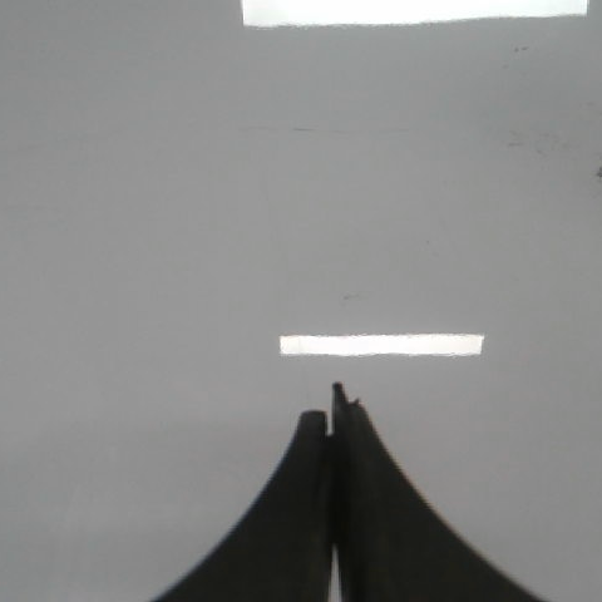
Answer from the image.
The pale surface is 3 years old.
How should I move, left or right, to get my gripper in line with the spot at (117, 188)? left
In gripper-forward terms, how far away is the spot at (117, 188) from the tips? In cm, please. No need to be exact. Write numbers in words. twenty-five centimetres
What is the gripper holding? Nothing, as far as can be seen
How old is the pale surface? The pale surface is 3 years old.
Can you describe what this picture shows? A dark gripper points at a plain, pale grey-white surface that has a few small marks and bright strips of reflected light.
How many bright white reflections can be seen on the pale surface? Two
